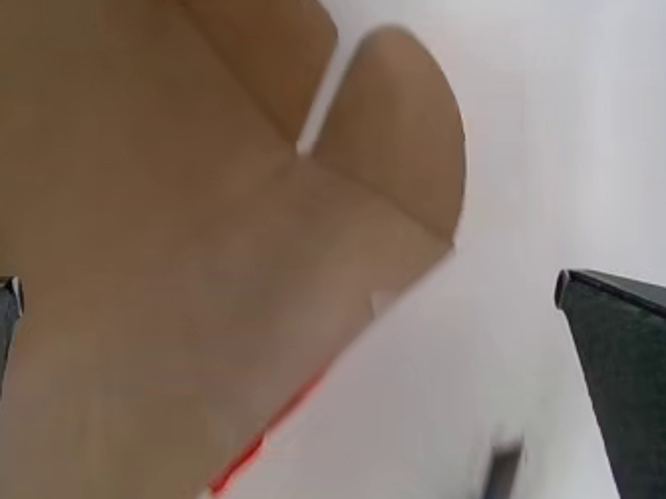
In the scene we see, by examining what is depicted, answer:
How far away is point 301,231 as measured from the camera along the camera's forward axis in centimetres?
22.4

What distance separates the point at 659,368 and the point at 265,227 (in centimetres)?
15.0

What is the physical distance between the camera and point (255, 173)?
0.760ft

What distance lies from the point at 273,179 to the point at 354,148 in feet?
0.086

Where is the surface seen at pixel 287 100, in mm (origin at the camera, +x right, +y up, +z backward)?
(-14, 45, -235)

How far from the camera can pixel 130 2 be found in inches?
8.66

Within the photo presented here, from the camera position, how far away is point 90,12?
0.698 ft

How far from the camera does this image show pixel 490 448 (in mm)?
231

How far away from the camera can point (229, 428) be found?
186 millimetres

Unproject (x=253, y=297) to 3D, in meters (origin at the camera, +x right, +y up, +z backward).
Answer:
(-0.022, -0.013, -0.208)

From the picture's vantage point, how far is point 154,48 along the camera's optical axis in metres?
0.222

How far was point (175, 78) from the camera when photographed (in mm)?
225

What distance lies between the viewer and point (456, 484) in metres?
0.226

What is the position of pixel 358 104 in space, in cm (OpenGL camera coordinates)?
(0.7, 4.3, -23.4)
